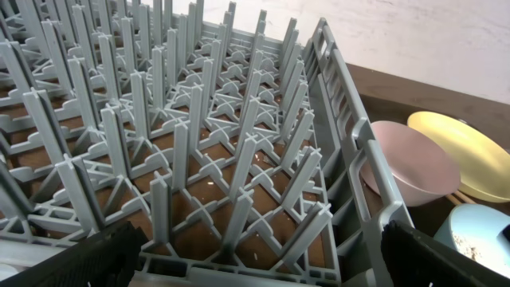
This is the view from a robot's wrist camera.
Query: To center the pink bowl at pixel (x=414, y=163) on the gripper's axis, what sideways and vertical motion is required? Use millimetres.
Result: In gripper coordinates, pointing the fingers straight at the pink bowl at pixel (x=414, y=163) calls for a shift of 212 millimeters right and 103 millimeters down.
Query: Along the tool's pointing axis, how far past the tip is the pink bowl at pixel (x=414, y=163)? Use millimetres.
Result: The approach-axis offset between the TCP and the pink bowl at pixel (x=414, y=163) is 228 millimeters.
